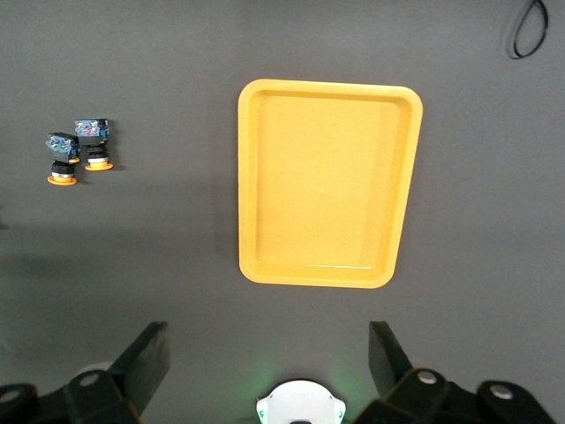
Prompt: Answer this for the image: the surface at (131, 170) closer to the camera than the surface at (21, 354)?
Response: yes

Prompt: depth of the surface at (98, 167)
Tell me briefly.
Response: Looks like 53 cm.

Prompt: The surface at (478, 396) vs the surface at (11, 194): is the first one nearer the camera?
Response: yes

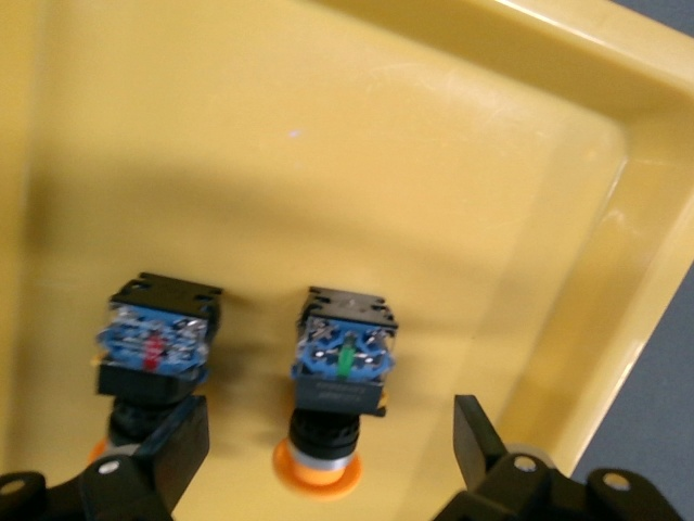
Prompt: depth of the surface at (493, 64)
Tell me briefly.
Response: Looks like 15 cm.

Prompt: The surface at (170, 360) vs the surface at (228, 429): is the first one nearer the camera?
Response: yes

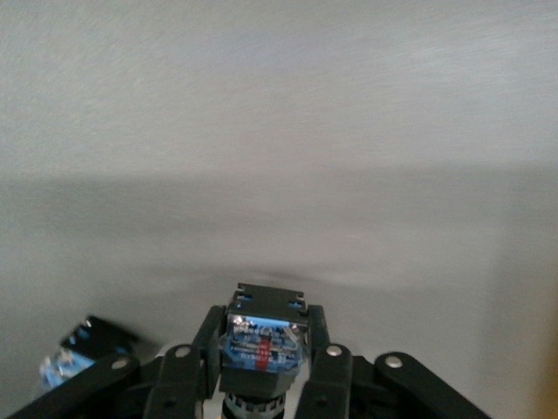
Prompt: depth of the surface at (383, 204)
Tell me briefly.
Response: Looks like 18 cm.

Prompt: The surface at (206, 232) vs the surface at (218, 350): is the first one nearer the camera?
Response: no

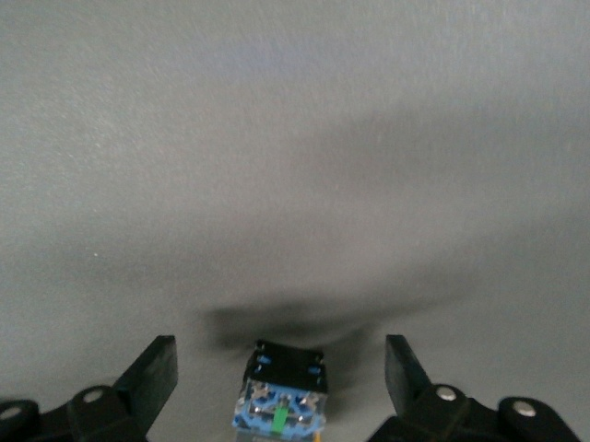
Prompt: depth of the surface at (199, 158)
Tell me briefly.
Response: Looks like 15 cm.

